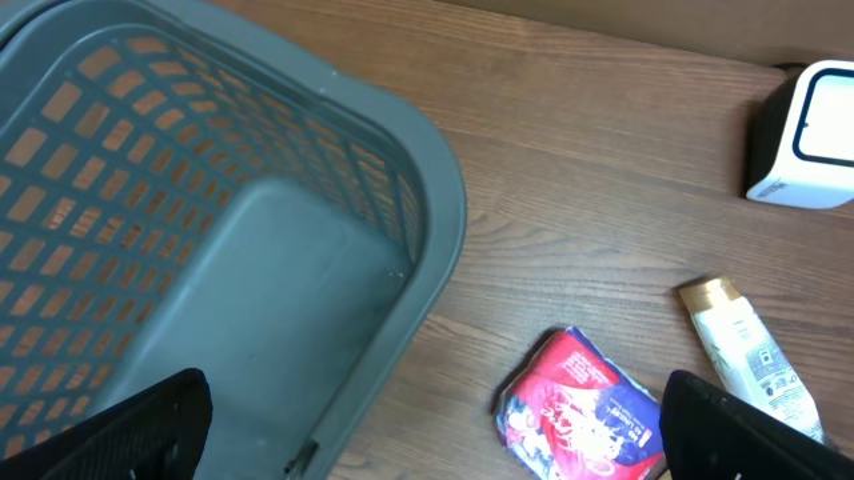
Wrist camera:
1. Looking down the gripper's axis, how far ahead of the tips is the grey basket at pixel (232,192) in cm?
37.4 cm
2. Check: the grey basket lies to the left of the end effector?
yes
